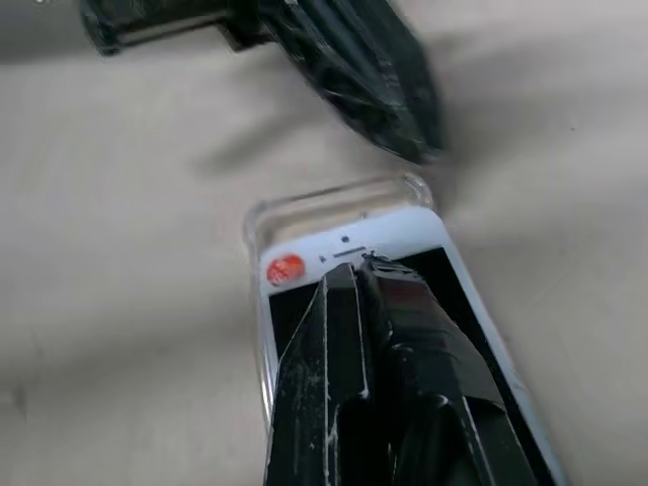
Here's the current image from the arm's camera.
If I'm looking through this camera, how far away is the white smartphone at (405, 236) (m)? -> 0.110
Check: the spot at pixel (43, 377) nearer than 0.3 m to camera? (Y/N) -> Y
